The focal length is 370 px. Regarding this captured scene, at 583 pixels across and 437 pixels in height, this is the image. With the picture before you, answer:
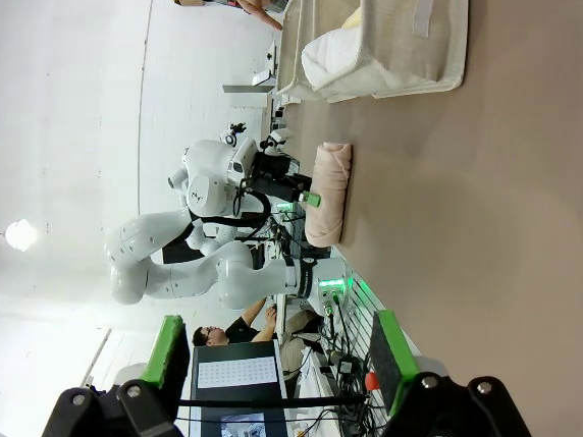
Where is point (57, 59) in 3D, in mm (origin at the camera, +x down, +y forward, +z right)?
(-2175, 3953, -3111)

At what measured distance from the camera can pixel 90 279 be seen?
180.78 inches

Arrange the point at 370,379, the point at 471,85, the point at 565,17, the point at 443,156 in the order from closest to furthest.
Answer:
the point at 565,17, the point at 471,85, the point at 443,156, the point at 370,379

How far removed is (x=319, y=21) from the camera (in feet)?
1.874

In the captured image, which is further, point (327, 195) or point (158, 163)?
point (158, 163)

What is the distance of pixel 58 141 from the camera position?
13.741ft

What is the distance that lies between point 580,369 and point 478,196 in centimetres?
19.9

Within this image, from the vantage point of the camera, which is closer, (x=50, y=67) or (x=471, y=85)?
(x=471, y=85)

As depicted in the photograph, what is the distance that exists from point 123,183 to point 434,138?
4872 millimetres

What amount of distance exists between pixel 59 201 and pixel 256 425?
4495 millimetres

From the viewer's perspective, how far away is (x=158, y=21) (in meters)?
4.332

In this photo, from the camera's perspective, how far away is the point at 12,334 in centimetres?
313.7

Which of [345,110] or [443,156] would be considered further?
[345,110]

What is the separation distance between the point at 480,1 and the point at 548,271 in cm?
28.5

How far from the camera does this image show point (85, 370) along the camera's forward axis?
2976mm

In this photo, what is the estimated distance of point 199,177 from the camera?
2.615ft

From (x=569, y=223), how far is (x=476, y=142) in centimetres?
14.8

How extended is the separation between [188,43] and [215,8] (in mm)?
640

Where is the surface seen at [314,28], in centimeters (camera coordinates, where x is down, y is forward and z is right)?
(-32.6, 57.7, 4.0)

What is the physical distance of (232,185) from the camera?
815 millimetres

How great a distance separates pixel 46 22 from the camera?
12.341 ft

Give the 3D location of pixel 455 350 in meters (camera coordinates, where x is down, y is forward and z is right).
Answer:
(0.143, 0.359, 0.179)

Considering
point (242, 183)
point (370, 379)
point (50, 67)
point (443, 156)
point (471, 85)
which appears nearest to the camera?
point (471, 85)
